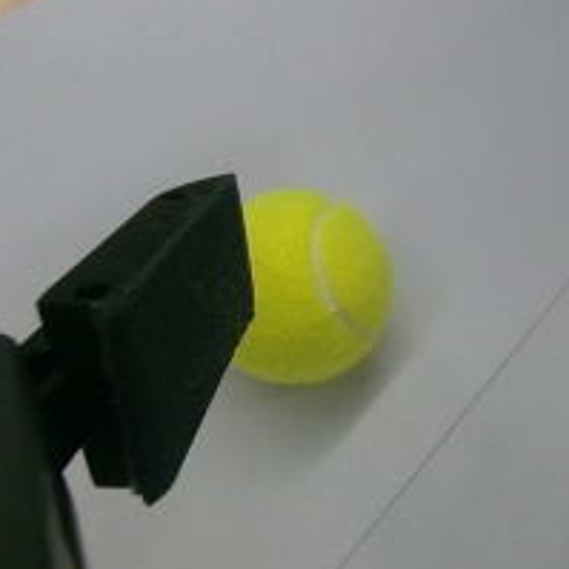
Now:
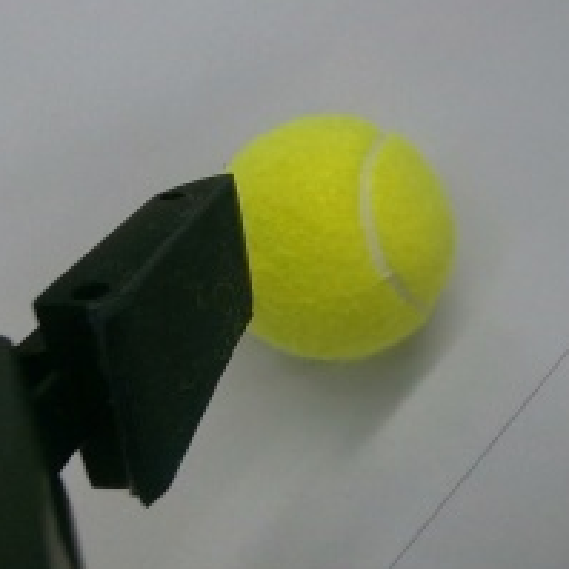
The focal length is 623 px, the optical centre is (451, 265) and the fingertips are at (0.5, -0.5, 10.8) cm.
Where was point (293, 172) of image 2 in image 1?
[259, 233]
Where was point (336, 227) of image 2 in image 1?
[293, 273]
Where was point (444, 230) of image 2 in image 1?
[382, 274]
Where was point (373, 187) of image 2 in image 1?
[322, 242]
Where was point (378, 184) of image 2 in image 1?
[326, 239]
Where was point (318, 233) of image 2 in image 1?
[280, 278]
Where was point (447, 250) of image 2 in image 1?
[385, 290]
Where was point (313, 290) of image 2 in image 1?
[276, 323]
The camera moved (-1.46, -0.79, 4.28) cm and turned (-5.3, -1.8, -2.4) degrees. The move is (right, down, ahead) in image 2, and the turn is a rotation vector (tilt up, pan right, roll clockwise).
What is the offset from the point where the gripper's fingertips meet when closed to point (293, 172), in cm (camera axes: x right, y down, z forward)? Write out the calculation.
Same point in image 1: (259, 233)
Lens distortion: small
Without the rotation = (259, 233) rotated by (5.3, 1.8, 2.4) degrees = (281, 168)
Disparity in x = 281 - 293 = -12 px
Pixels from centre = 281 - 451 = -170 px
Depth = (focal length * move right - pixels from centre * move ahead) / disparity = (623 * (-1.46) - (-170) * 4.28) / (-12) = (-909.58 - (-727.6)) / (-12) = -181.98 / (-12) = 15.2 cm
Right of the camera = (x - centre x) * depth / focal length = (293 - 451) * 15.2 / 623 = -3.9 cm
Down from the camera = (y - centre y) * depth / focal length = (172 - 265) * 15.2 / 623 = -2.3 cm
Offset = (right, down, depth) - fingertips = (-3.9, -2.3, 15.2) - (0.5, -0.5, 10.8) = (-4.4, -1.8, 4.4) cm
Would the fingertips close on that exact spot? no
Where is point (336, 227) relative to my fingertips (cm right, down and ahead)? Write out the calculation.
Same point in image 1: (293, 273)
Lens distortion: small
Without the rotation = (293, 273) rotated by (5.3, 1.8, 2.4) degrees = (314, 209)
Disparity in x = 314 - 336 = -22 px
Pixels from centre = 314 - 451 = -137 px
Depth = (focal length * move right - pixels from centre * move ahead) / disparity = (623 * (-1.46) - (-137) * 4.28) / (-22) = (-909.58 - (-586.36)) / (-22) = -323.22 / (-22) = 14.7 cm
Right of the camera = (x - centre x) * depth / focal length = (336 - 451) * 14.7 / 623 = -2.7 cm
Down from the camera = (y - centre y) * depth / focal length = (227 - 265) * 14.7 / 623 = -0.9 cm
Offset = (right, down, depth) - fingertips = (-2.7, -0.9, 14.7) - (0.5, -0.5, 10.8) = (-3.2, -0.4, 3.9) cm
Would the fingertips close on that exact spot? no
